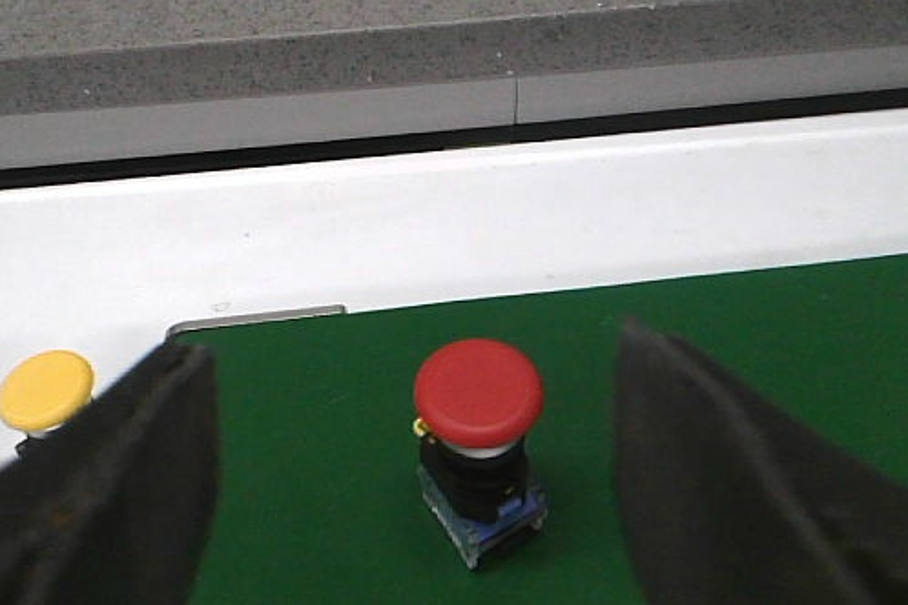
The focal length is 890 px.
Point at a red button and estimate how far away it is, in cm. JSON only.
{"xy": [478, 389], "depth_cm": 27.0}
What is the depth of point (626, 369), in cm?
10.9
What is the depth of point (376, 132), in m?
0.58
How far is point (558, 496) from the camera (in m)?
0.32
